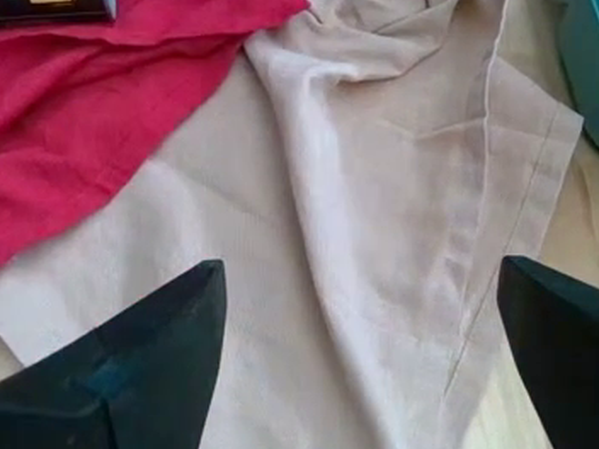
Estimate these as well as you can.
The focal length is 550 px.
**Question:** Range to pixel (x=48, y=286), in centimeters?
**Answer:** 24.5 cm

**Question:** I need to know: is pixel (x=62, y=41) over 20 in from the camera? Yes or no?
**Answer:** no

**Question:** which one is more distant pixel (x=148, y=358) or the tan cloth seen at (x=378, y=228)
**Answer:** the tan cloth seen at (x=378, y=228)

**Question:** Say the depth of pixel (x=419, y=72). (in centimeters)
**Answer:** 30.9 cm

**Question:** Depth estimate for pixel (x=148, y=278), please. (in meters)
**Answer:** 0.250 m

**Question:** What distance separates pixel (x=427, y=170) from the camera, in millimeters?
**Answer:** 279 mm

